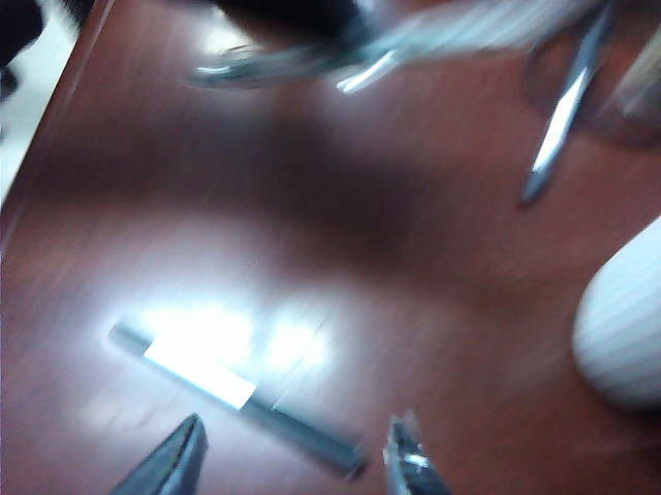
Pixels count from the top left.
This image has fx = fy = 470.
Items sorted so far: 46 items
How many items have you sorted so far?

I have sorted 46 items so far.

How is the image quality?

Blurry, with bright glare

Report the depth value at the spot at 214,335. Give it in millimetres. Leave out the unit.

235

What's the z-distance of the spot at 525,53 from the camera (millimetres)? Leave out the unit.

314

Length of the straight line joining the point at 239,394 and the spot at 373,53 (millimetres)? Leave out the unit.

160

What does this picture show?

It shows a blurry view of a shiny reddish-brown surface with a dark stick-shaped object between the gripper's fingertips, and a few other items around the edges.

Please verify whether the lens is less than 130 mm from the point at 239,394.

no

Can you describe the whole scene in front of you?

A glossy reddish-brown surface fills most of the view, with a dark, slender object with a bright white band lying near my gripper's fingertips. A rounded white object sits at the right edge, with a slim silvery item above it. Blurry dark and pale greenish shapes run along the top.

